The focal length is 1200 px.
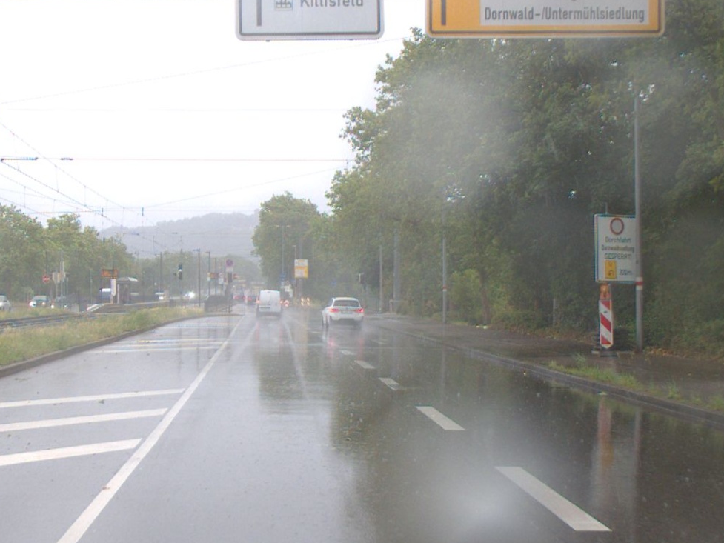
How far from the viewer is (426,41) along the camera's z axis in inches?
731

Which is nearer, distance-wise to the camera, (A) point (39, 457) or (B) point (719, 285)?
(A) point (39, 457)

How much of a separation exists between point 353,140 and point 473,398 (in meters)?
4.24

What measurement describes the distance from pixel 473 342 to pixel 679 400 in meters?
3.19

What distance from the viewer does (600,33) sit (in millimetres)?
18636

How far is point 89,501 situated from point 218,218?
9.93m

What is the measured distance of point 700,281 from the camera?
29.1m

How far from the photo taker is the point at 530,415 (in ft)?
60.8

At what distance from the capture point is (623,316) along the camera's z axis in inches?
1365

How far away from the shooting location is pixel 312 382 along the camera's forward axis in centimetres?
1870

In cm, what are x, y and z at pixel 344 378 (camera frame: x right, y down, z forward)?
(-28, 158, 1854)

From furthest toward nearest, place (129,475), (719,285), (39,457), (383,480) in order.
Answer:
(719,285), (383,480), (39,457), (129,475)

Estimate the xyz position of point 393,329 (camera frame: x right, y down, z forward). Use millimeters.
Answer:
(481, 854, 18667)

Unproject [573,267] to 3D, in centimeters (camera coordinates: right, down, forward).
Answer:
(652, -11, 3730)

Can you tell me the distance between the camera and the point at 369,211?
18722mm

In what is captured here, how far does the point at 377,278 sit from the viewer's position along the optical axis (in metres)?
18.7

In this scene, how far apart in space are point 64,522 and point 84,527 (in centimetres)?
22

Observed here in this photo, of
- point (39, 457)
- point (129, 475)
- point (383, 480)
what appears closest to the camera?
point (129, 475)

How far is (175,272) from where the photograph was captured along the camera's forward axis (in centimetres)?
1851

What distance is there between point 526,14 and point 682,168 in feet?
40.7

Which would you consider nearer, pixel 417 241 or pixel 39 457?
pixel 39 457

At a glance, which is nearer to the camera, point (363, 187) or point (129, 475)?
point (129, 475)

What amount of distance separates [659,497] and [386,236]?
13.8 m
